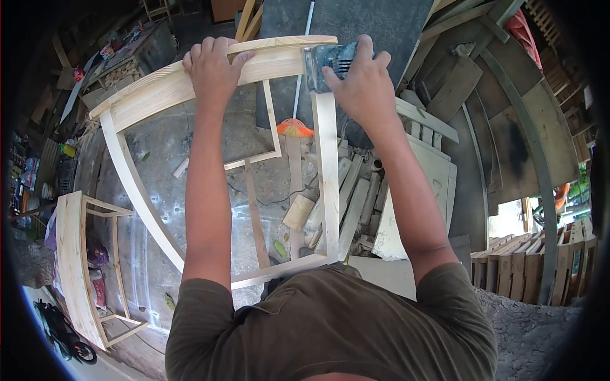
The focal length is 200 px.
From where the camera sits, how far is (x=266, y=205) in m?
1.453

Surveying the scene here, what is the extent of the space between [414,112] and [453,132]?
0.451 meters

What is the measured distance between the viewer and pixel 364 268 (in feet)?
4.256

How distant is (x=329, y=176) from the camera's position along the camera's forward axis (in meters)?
0.506

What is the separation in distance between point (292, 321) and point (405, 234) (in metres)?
0.230

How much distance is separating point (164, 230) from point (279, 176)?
1166 mm

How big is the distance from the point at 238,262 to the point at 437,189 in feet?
4.910

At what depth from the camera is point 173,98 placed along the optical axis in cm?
28.8

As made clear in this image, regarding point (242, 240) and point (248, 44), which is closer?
point (248, 44)

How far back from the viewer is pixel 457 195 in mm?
1091

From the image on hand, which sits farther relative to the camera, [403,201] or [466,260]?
[466,260]

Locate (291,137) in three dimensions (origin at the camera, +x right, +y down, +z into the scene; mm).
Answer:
(-139, -446, 1638)

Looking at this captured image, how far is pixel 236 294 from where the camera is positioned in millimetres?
1269

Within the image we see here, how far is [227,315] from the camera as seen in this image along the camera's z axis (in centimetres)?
21.7

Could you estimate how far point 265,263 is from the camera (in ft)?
2.233

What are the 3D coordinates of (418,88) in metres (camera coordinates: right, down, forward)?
(1.202, -1.091, 1.654)

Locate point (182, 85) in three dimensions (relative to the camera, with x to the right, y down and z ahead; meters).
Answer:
(-0.239, -0.200, 0.278)

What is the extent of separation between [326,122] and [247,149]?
4.280 ft

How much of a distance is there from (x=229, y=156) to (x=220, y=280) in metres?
1.473

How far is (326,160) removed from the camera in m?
0.477
